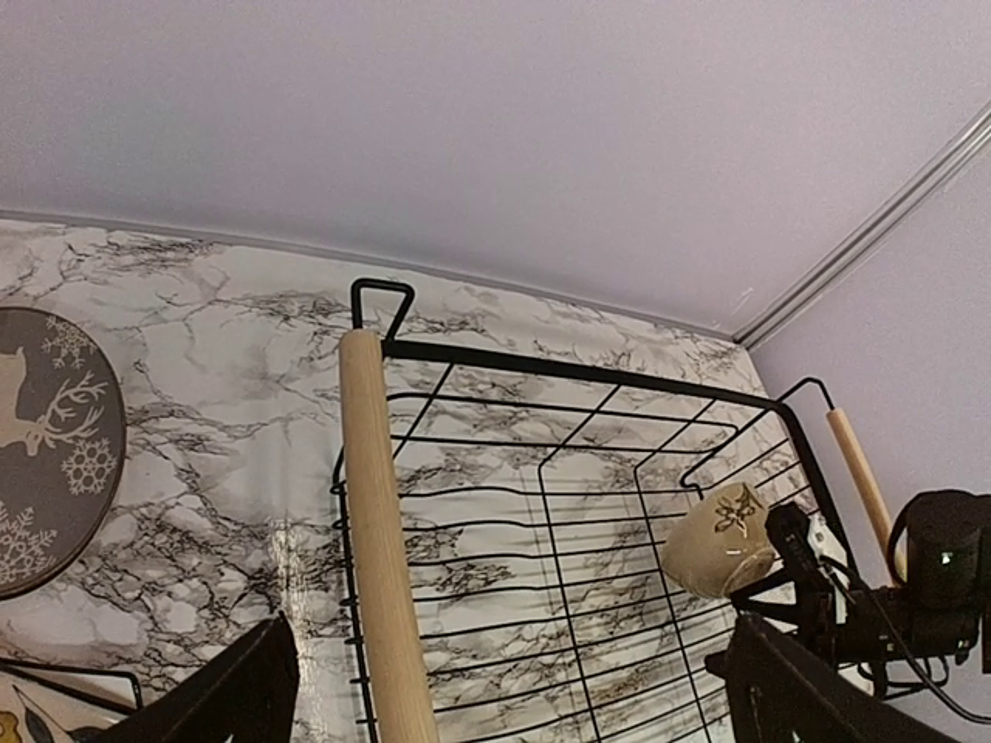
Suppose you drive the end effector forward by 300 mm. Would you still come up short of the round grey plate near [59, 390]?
No.
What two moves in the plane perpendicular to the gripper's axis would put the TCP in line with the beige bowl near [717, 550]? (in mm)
Right: 180 mm / down: 213 mm.
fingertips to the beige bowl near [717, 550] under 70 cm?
Yes.
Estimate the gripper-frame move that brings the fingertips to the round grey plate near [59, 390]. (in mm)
Left: 315 mm / down: 34 mm / forward: 184 mm.
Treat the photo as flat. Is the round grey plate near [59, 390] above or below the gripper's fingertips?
Above.
